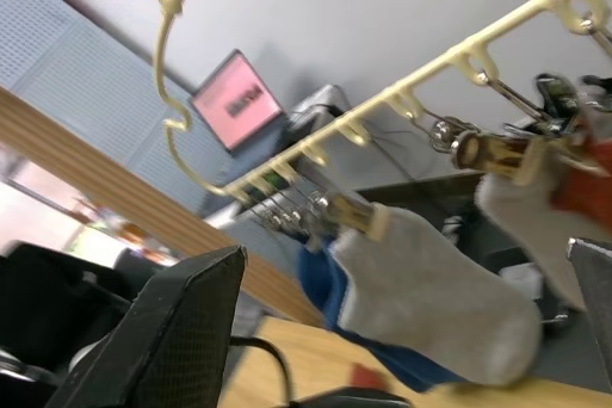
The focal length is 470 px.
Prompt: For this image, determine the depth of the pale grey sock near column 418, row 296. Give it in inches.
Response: 12.5 inches

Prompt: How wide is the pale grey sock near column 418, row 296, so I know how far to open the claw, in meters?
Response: 0.078 meters

